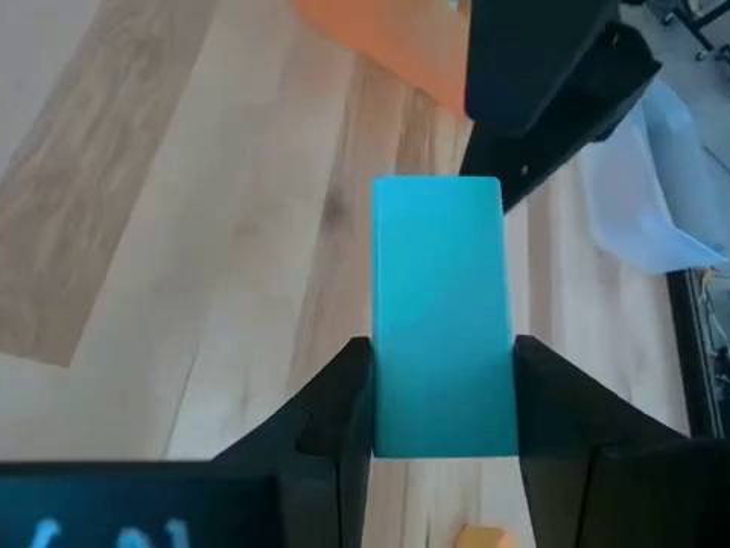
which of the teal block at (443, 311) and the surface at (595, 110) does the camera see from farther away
surface at (595, 110)

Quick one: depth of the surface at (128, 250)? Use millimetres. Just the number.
208

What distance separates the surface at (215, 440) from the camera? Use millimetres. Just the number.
204

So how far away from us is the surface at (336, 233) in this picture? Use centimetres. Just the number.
27.6

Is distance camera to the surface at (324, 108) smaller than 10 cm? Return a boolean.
false

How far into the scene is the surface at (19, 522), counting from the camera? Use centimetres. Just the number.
3.7

